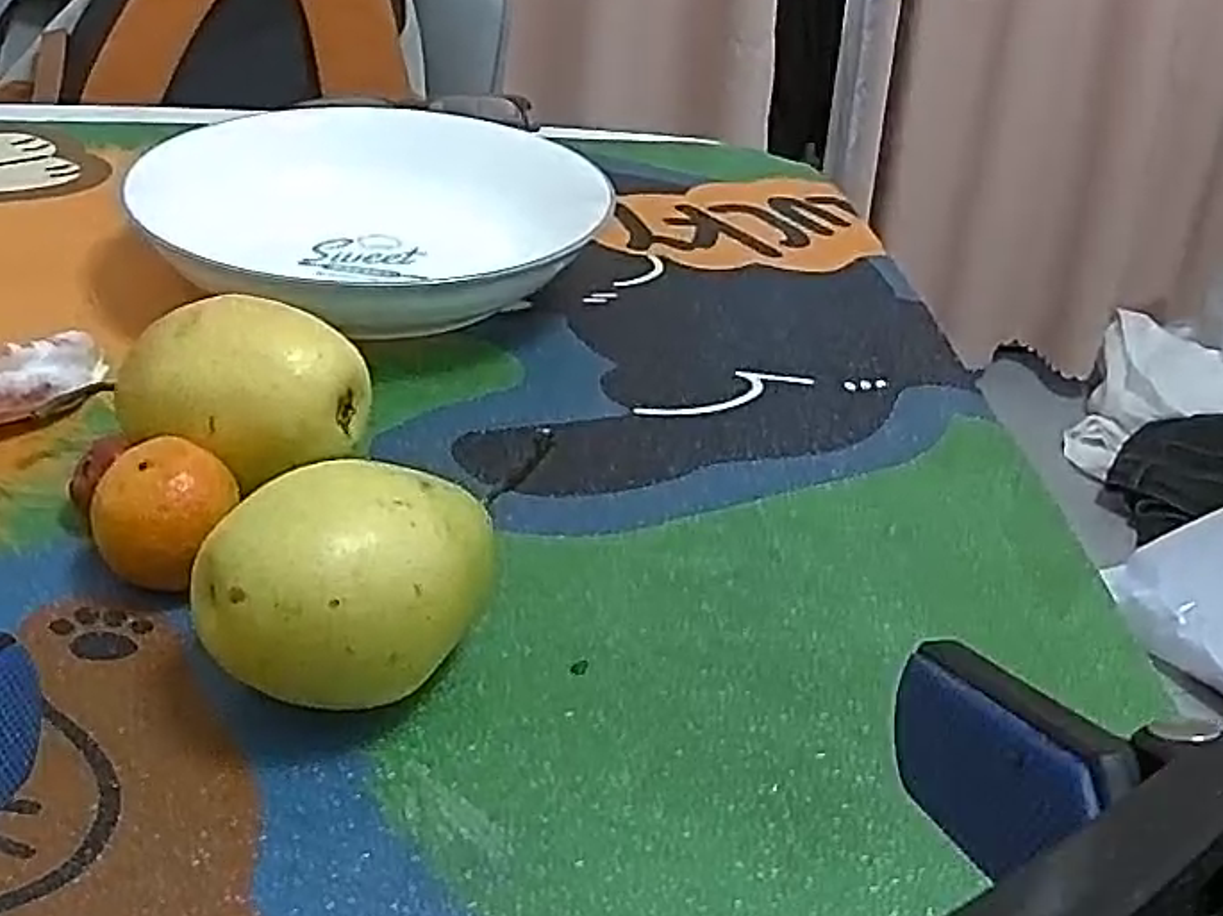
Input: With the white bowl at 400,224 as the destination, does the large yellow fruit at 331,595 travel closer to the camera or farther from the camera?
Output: farther
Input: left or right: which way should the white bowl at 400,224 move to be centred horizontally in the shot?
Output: right
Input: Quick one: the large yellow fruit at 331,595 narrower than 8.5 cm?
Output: yes
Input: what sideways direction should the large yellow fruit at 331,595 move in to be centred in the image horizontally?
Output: right
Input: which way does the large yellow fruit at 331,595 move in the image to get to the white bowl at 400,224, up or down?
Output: up
